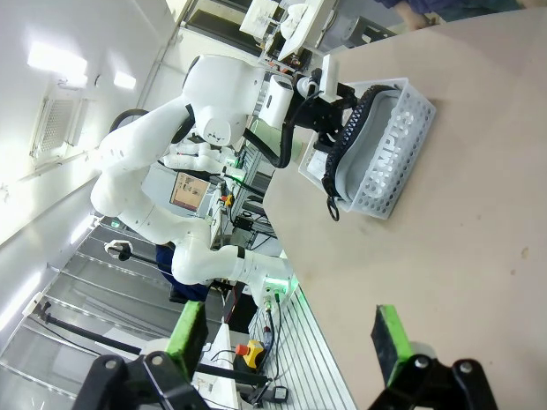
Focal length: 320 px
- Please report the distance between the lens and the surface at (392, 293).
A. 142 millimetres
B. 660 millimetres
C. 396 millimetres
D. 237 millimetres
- C
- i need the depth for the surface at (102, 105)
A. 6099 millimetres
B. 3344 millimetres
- B
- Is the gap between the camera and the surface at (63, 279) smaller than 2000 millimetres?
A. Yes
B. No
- B
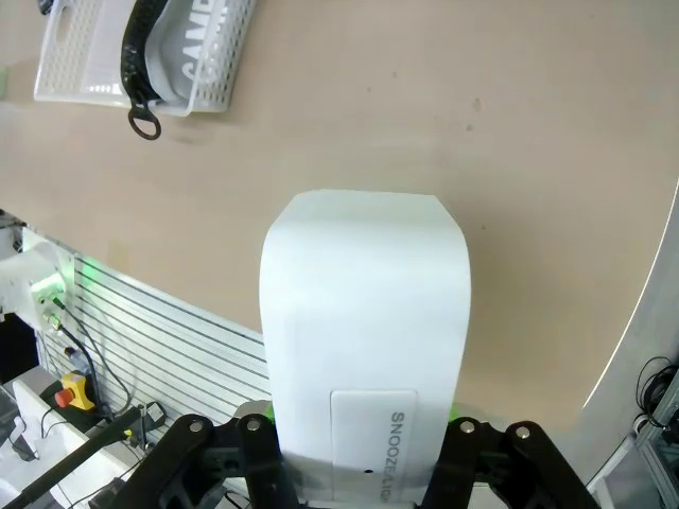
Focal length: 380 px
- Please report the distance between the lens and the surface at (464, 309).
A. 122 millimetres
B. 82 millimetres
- B
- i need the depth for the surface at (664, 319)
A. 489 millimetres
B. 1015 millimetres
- B
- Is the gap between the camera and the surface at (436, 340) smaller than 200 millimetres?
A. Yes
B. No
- A
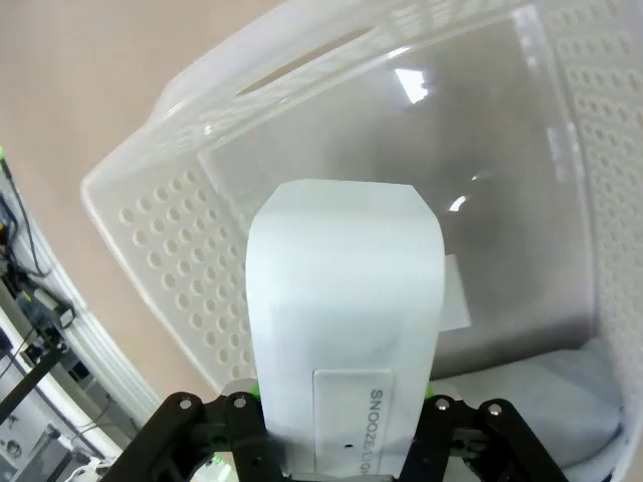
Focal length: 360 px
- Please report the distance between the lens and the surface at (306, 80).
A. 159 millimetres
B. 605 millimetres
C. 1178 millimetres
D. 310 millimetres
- A
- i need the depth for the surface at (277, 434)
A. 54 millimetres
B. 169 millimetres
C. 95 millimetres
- C
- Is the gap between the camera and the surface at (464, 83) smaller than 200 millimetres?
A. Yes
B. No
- A
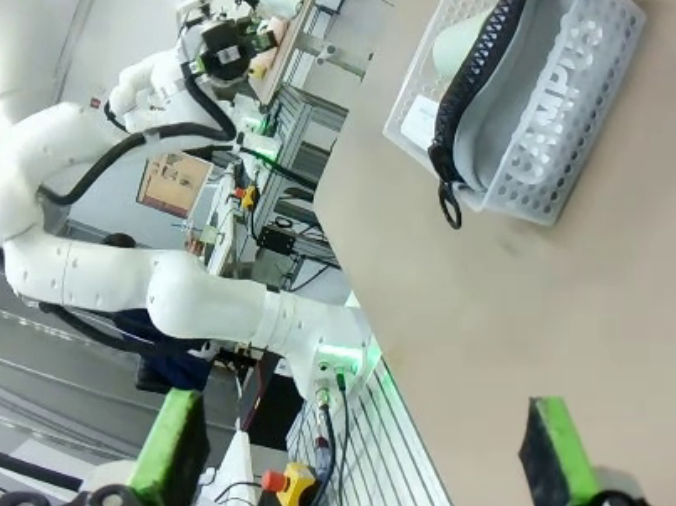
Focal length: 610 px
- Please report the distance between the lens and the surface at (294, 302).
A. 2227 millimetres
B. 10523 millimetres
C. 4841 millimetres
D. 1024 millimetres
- D
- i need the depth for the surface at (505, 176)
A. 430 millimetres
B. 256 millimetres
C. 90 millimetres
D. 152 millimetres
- A
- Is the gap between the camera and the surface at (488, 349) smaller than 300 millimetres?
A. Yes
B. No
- B
